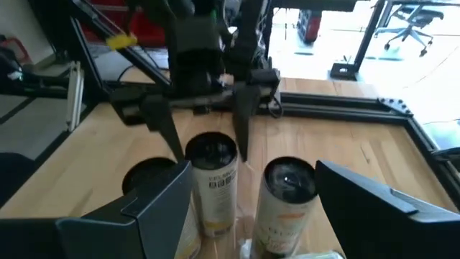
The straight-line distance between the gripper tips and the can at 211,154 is 120 mm.
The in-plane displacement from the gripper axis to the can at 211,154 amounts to 33 mm left and 46 mm down.
